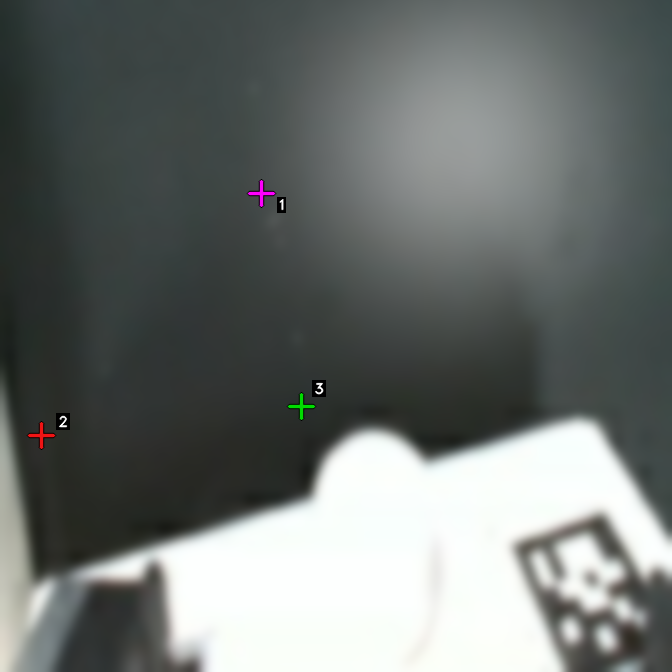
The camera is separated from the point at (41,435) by 12cm.
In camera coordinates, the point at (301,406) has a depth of 13cm.
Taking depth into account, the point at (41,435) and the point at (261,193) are 5cm apart.
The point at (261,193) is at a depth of 12cm.
